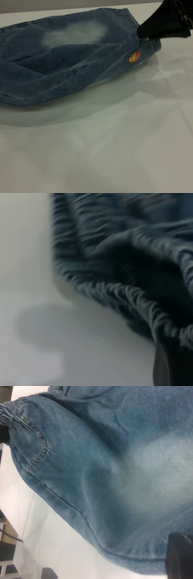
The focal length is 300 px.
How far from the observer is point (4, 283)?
234mm

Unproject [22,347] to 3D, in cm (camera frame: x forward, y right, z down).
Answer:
(22.8, -5.6, 4.4)

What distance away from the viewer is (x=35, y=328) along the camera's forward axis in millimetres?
232

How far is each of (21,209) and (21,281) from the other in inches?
2.36

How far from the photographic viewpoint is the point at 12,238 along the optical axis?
0.786 feet

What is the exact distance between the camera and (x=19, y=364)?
0.226 meters

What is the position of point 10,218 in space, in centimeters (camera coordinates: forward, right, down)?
(24.2, -6.9, -5.7)

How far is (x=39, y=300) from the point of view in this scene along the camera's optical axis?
0.772ft

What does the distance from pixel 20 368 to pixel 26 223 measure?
114mm

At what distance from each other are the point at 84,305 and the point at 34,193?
0.101 meters

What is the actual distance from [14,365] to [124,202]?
0.511ft

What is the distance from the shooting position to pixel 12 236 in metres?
0.240

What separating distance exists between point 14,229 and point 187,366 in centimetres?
18.3

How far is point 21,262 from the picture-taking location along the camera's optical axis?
9.37 inches

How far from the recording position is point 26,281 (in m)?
0.236

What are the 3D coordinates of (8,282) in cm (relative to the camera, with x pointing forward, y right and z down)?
(23.4, -6.9, -0.6)

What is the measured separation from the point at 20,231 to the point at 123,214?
0.084 meters

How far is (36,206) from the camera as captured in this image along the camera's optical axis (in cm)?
24.6
